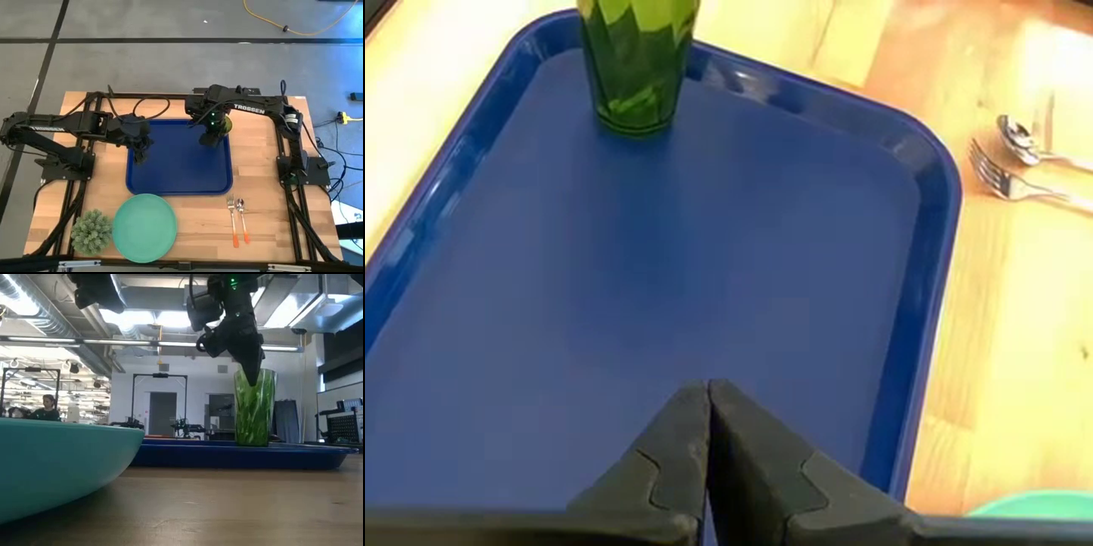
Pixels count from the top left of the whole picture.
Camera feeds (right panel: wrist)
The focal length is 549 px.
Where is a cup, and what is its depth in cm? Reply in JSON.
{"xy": [639, 65], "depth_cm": 35.5}
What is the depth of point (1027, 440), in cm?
35.8
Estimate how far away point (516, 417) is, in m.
0.34
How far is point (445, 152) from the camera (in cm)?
38.0
